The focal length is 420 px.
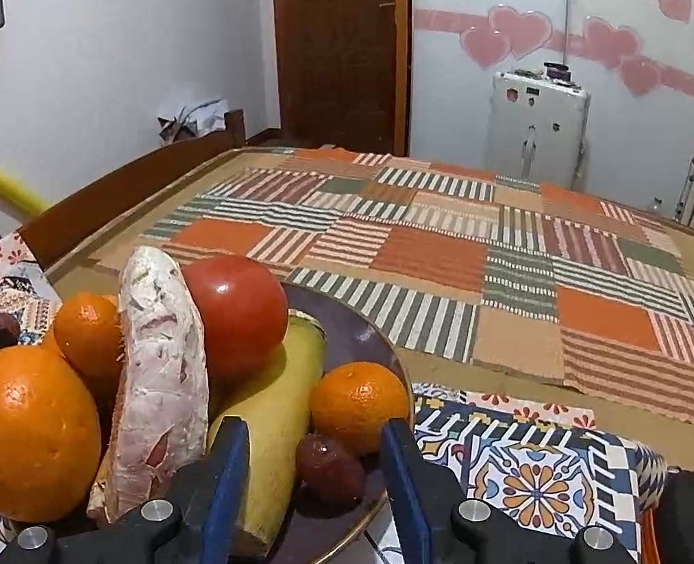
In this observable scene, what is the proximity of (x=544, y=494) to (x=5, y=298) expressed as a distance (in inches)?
16.98

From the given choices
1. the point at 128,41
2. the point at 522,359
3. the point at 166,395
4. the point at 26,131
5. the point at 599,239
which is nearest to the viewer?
the point at 166,395

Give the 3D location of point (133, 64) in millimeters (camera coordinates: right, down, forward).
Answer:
(-885, -969, 1490)

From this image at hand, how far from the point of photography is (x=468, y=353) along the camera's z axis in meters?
0.513

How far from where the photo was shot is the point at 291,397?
15.5 cm

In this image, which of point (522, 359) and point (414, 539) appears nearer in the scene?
point (414, 539)

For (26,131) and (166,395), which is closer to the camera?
(166,395)

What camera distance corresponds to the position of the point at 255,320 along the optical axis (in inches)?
5.80

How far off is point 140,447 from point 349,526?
7.5 cm

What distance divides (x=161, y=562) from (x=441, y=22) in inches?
81.11

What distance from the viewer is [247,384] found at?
0.512 feet

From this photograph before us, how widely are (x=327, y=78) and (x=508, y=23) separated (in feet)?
4.217

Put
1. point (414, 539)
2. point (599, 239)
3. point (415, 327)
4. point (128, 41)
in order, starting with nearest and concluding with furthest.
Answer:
1. point (414, 539)
2. point (415, 327)
3. point (599, 239)
4. point (128, 41)

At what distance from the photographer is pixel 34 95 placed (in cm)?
106.1

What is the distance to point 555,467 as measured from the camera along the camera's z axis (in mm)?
169

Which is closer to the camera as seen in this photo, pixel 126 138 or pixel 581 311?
pixel 581 311

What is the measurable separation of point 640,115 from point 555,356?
169.1 cm

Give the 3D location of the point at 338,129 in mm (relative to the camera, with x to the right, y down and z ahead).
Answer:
(-40, -1003, 2659)

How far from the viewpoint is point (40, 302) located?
0.287 m

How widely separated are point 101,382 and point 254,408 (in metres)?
0.059

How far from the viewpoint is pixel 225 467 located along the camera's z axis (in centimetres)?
9.0

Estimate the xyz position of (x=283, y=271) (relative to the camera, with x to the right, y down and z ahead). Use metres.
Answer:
(-0.100, -0.018, 0.673)

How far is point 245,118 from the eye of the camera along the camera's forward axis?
2.509 meters
